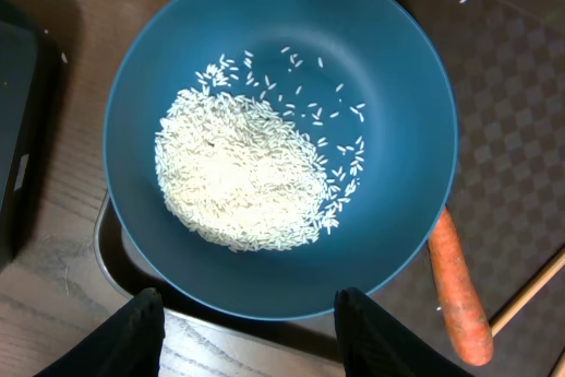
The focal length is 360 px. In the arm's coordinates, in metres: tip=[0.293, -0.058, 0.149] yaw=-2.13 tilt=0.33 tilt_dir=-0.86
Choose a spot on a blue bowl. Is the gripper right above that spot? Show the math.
Blue bowl: at (340, 22)
Going straight down, the gripper lands at: (226, 201)
Gap right in the image ≈ 0.069 m
Gap up in the image ≈ 0.113 m
Image right, in the arm's axes = (cos(yaw), sin(yaw)) = (cos(-2.13), sin(-2.13)) = (-0.531, -0.848)
Image up, in the arm's axes = (-sin(yaw), cos(yaw)) = (0.848, -0.531)
Move = gap right * image right + gap up * image up = 0.069 * (-0.531, -0.848) + 0.113 * (0.848, -0.531) = (0.059, -0.119) m
Target = tip + move = (0.293, -0.058) + (0.059, -0.119) = (0.352, -0.177) m
Distance to move = sqrt(0.059^2 + (-0.119)^2) = 0.133 m
Lined up (within 0.02 m)? 0.133 >= 0.02, so no
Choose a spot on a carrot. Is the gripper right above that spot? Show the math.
Carrot: at (464, 315)
Going straight down, the gripper lands at: (226, 201)
Gap right in the image ≈ 0.169 m
Gap up in the image ≈ -0.081 m
Image right, in the arm's axes = (cos(yaw), sin(yaw)) = (cos(-2.13), sin(-2.13)) = (-0.531, -0.848)
Image up, in the arm's axes = (-sin(yaw), cos(yaw)) = (0.848, -0.531)
Move = gap right * image right + gap up * image up = 0.169 * (-0.531, -0.848) + (-0.081) * (0.848, -0.531) = (-0.158, -0.100) m
Target = tip + move = (0.293, -0.058) + (-0.158, -0.100) = (0.135, -0.158) m
Distance to move = sqrt((-0.158)^2 + (-0.100)^2) = 0.187 m
Lined up (within 0.02 m)? 0.187 >= 0.02, so no
